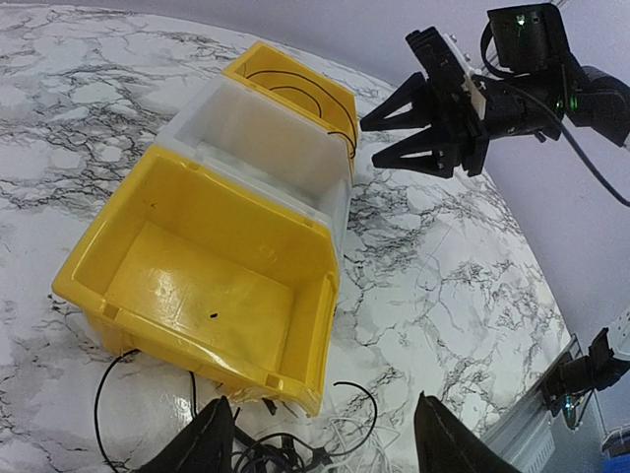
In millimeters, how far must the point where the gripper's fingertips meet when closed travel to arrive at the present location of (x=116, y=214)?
156

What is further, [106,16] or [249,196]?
[106,16]

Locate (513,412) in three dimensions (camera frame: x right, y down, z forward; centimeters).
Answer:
(26.3, 23.2, 36.3)

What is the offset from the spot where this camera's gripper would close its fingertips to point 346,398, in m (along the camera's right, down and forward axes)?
(0.021, 0.079, 0.170)

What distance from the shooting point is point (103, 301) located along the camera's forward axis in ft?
0.448

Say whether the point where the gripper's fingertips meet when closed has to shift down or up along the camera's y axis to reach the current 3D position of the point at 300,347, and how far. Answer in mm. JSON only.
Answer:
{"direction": "down", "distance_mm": 23}

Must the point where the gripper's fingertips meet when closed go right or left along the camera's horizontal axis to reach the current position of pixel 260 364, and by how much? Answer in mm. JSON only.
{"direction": "left", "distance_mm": 47}

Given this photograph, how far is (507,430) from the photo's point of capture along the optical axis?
0.340 metres

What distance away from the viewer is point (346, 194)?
335 mm

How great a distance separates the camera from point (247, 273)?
274 millimetres

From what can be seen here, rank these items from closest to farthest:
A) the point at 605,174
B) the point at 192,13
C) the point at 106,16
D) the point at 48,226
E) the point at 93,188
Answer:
the point at 48,226
the point at 93,188
the point at 106,16
the point at 192,13
the point at 605,174

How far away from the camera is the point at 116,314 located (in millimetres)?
137

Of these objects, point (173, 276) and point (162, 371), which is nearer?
point (162, 371)

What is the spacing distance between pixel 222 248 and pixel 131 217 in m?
0.081

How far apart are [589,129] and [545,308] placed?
44.0 centimetres

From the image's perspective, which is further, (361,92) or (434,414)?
(361,92)

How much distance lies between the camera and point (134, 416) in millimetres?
174

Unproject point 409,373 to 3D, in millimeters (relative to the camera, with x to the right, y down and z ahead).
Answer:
(89, 132, 310)

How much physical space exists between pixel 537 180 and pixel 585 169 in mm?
129

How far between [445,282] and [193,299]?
31.9 centimetres

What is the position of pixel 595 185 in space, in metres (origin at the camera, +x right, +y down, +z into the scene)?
(0.631, -0.132, 0.579)

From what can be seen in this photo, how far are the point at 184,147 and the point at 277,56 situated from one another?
0.221m

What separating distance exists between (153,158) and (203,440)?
18.0 cm

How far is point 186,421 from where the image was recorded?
19.1cm

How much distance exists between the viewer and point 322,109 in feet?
1.338

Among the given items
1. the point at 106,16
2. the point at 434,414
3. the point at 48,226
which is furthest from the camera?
the point at 106,16

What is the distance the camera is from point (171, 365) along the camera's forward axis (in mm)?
206
